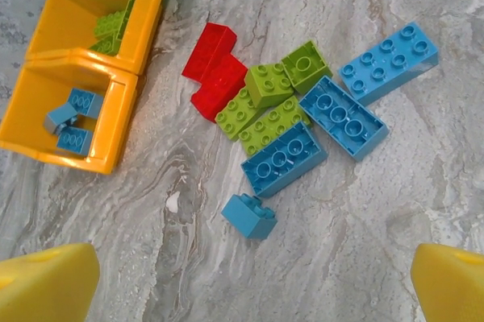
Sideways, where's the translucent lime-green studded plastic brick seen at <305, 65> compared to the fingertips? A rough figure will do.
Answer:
4 cm right
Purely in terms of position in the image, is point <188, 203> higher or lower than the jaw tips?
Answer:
Higher
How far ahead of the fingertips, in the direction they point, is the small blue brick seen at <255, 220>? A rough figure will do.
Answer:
Approximately 12 cm
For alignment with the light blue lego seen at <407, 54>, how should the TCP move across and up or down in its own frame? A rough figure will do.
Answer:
11 cm right, 3 cm up
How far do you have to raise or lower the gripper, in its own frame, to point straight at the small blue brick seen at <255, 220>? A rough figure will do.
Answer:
8 cm down
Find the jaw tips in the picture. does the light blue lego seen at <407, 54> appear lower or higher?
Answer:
Higher
